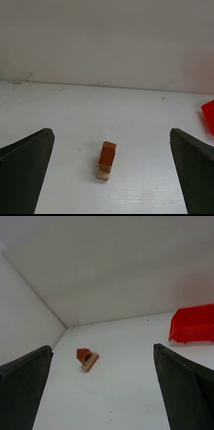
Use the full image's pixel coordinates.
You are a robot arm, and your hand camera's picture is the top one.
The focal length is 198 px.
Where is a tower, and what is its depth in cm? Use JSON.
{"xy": [105, 160], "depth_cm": 46.2}
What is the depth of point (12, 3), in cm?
47.2
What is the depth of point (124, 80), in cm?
69.8
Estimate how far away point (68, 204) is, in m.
0.460
